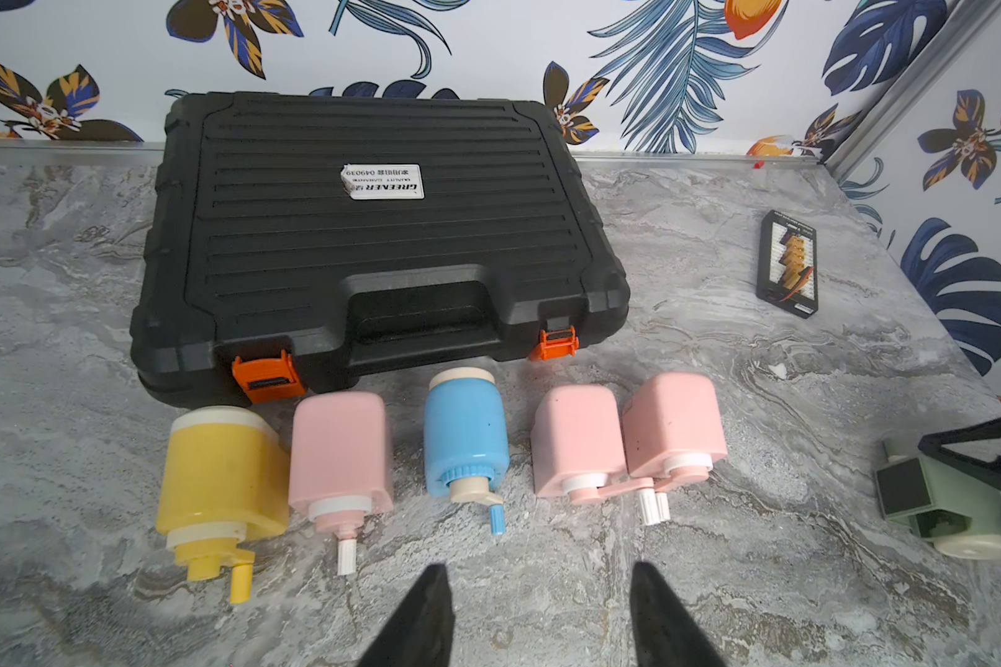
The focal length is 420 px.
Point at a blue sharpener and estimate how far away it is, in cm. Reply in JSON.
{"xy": [466, 439], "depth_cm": 26.6}
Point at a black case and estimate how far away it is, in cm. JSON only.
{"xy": [367, 244], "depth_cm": 32.7}
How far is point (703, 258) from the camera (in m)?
0.518
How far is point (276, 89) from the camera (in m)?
0.443
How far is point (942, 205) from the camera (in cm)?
60.2
